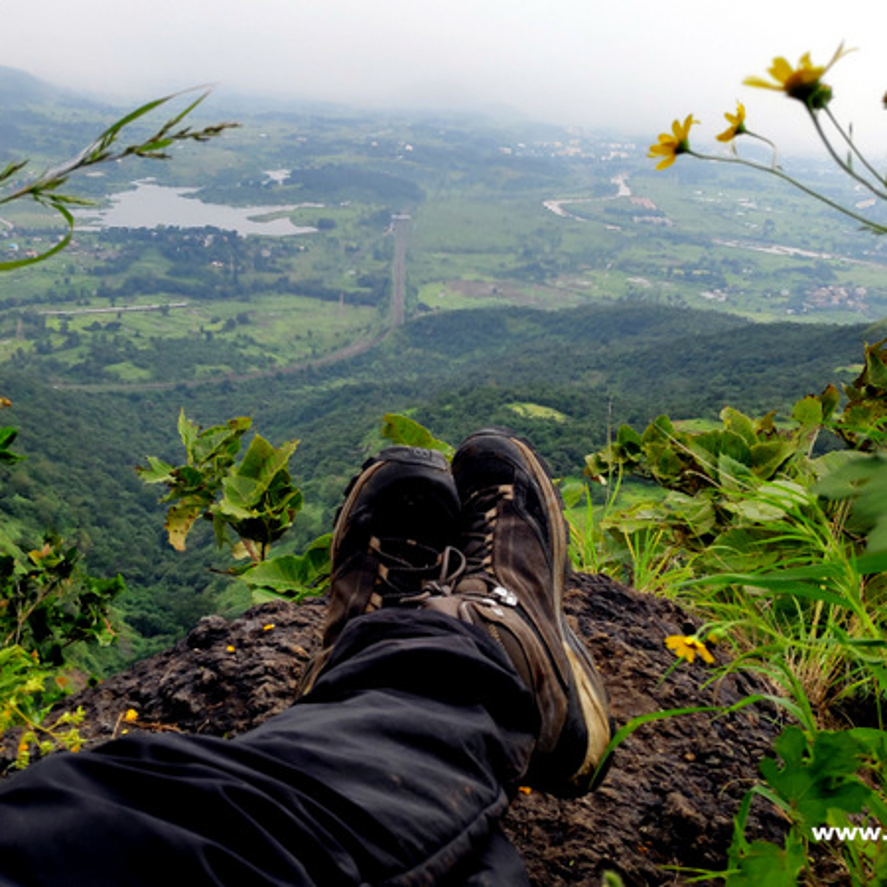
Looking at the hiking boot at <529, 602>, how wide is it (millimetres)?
116 mm.

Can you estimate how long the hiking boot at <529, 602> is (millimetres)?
320 mm.

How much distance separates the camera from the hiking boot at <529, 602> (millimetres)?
753 mm.

